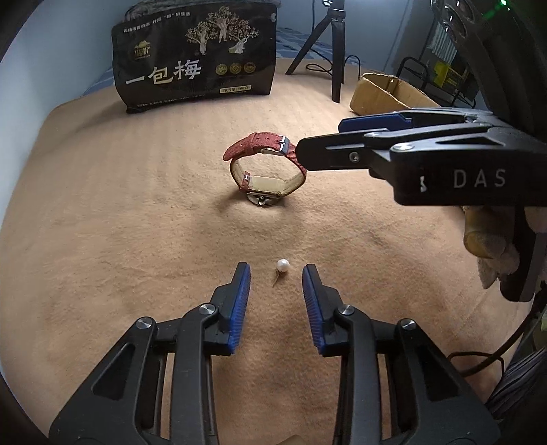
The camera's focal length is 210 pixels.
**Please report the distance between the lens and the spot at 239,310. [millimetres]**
80

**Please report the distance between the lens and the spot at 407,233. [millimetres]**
172

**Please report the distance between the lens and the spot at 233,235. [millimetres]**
152

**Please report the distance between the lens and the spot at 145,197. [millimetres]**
159

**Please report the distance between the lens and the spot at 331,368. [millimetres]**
108

